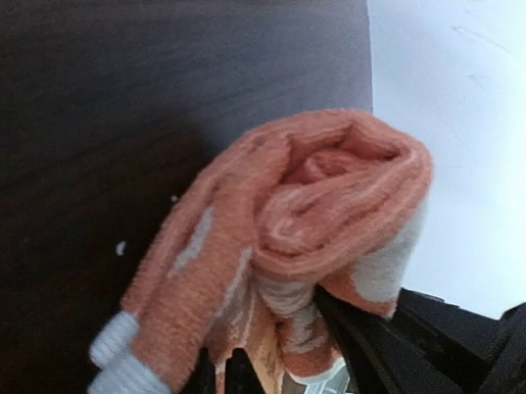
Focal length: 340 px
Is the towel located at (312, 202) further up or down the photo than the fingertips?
up

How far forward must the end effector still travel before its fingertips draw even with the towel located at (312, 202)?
approx. 0.5 inches

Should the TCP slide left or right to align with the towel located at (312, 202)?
right

